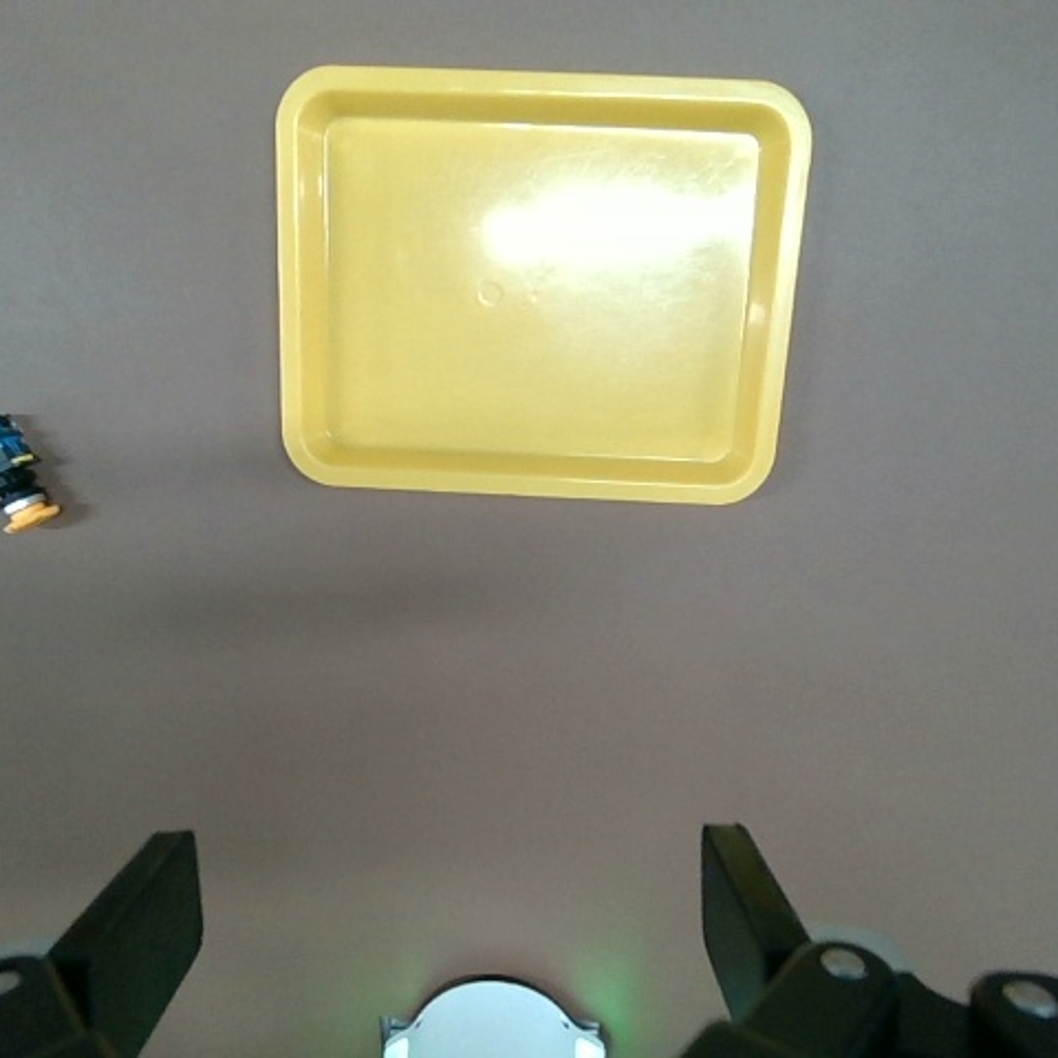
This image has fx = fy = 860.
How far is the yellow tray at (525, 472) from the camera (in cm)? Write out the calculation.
Actual span ~ 33.1 cm
Edges: (279, 275), (794, 295)
Span in pixels = sqrt((794 - 279)**2 + (295 - 275)**2) = 515 px
Distance = focal length * actual span / span in pixels = 860 * 33.1 / 515 = 55.3 cm
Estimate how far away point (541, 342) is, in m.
0.578
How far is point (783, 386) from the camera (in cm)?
55.5
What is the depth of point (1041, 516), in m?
0.590
